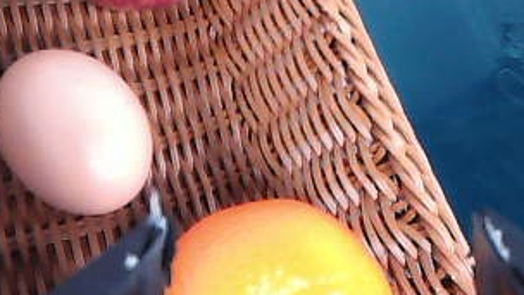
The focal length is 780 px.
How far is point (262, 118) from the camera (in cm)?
29.8
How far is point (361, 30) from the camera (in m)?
0.280
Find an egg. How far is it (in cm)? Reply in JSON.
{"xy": [71, 126], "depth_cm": 24.0}
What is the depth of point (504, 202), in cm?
33.7
